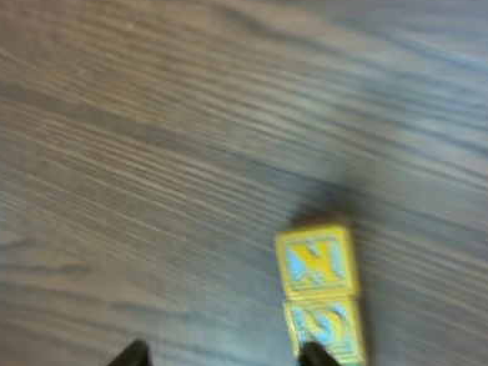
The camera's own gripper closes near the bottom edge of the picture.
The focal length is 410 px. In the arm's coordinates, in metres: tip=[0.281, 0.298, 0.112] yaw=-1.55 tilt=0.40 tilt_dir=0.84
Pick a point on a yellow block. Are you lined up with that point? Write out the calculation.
Yellow block: pixel (313, 247)
Going straight down, the gripper lands at: (283, 265)
Error right in the picture ≈ 0.013 m
Error up in the picture ≈ 0.009 m
Picture right, in the arm's axes = (cos(yaw), sin(yaw)) = (cos(-1.55), sin(-1.55)) = (0.021, -1.000)
Picture up, in the arm's axes = (-sin(yaw), cos(yaw)) = (1.000, 0.021)
Move = error right × picture right + error up × picture up = 0.013 × (0.021, -1.000) + 0.009 × (1.000, 0.021) = (0.009, -0.013) m
Goal = tip + move = (0.281, 0.298) + (0.009, -0.013) = (0.290, 0.285) m
Length of the move = √(0.009² + (-0.013)²) = 0.016 m
Lined up (within 0.02 m)? 0.016 < 0.02, so yes
